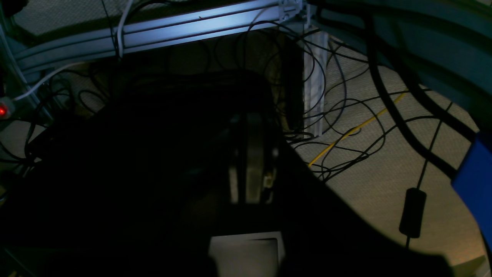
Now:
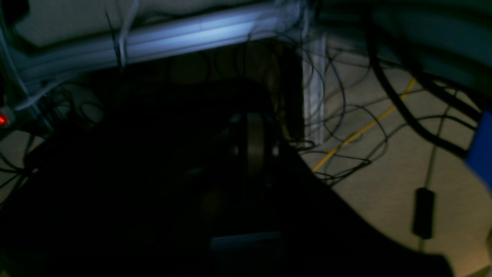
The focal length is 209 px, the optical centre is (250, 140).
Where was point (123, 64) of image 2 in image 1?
[120, 54]
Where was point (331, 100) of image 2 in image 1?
[332, 91]
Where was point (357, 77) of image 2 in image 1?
[358, 70]
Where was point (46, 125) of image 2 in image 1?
[46, 115]
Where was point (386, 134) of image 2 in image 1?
[385, 130]
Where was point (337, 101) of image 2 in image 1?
[338, 93]
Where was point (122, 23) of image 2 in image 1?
[119, 11]
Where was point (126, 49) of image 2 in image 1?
[123, 38]
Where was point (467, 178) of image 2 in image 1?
hidden
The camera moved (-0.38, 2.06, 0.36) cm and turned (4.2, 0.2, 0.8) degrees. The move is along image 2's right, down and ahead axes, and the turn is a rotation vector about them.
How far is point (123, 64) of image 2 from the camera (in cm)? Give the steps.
In image 1: (120, 54)
Lens distortion: small
Without the rotation = (120, 54) rotated by (-4.2, -0.2, -0.8) degrees = (121, 73)
Disparity in y = 73 - 64 = 9 px, too small to triangulate
Depth ≈ 54.2 cm
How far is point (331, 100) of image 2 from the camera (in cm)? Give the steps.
In image 1: (332, 91)
Lens distortion: small
Without the rotation = (332, 91) rotated by (-4.2, -0.2, -0.8) degrees = (329, 106)
Disparity in y = 106 - 100 = 6 px, too small to triangulate
Depth ≈ 65.5 cm
